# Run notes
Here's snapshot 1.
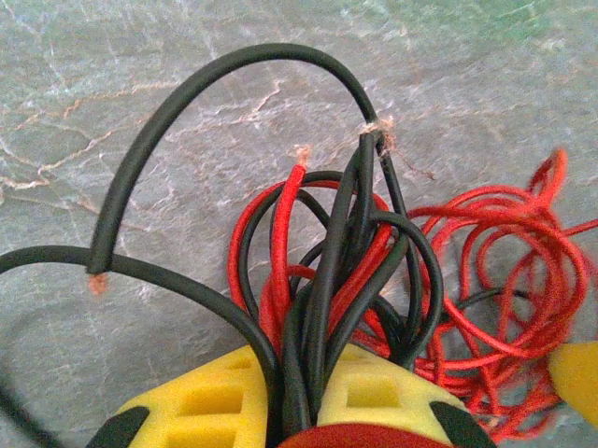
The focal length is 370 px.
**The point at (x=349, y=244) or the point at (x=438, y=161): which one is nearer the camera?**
the point at (x=349, y=244)

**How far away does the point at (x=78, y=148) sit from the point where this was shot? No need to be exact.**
That's 0.12 meters.

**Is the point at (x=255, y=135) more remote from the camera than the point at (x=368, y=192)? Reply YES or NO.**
YES

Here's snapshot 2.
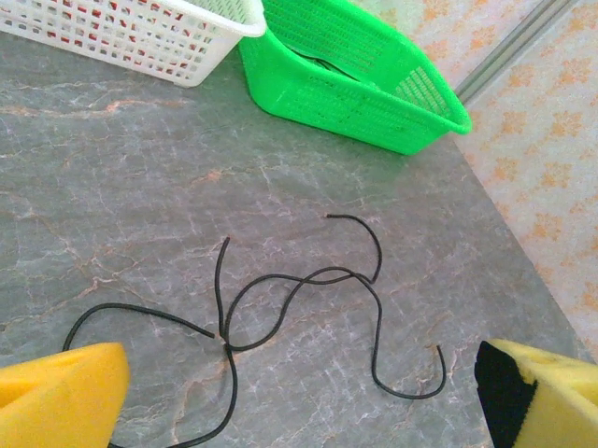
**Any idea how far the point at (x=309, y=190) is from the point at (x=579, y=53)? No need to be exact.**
My estimate is 0.60 meters.

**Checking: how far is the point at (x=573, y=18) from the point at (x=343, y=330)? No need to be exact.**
I get 0.74 meters.

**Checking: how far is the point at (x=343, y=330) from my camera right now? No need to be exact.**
I'd estimate 0.33 meters.

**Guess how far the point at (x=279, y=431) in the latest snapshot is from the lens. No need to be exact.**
That's 0.25 meters.

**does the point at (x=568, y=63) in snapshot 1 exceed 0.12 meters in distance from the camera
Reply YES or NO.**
YES

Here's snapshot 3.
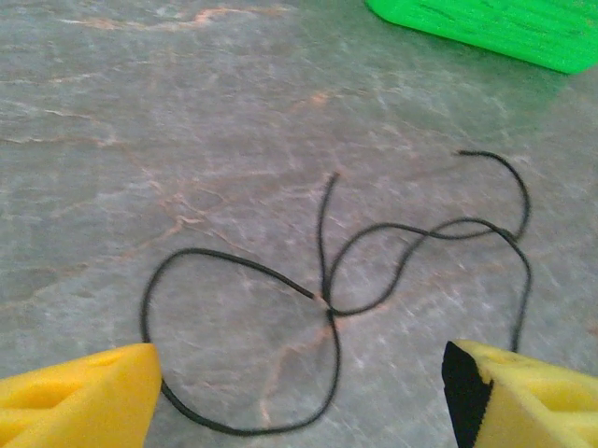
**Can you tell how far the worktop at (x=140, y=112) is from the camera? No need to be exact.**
Maybe 0.24 meters.

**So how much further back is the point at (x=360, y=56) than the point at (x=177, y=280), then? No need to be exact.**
0.14 meters farther.

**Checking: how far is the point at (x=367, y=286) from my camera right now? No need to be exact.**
0.23 meters or so.

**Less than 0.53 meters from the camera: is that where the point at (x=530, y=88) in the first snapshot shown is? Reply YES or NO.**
YES

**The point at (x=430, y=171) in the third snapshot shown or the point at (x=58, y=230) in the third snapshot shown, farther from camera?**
The point at (x=430, y=171) in the third snapshot shown is further.

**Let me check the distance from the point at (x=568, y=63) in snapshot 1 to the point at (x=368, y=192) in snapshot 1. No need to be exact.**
About 0.25 meters.

